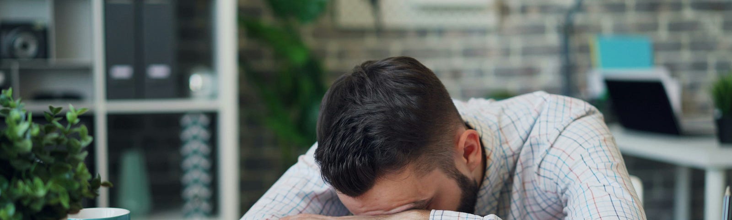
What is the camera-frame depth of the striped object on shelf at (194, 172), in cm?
221.7
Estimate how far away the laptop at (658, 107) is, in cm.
200.6
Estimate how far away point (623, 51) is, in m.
2.664
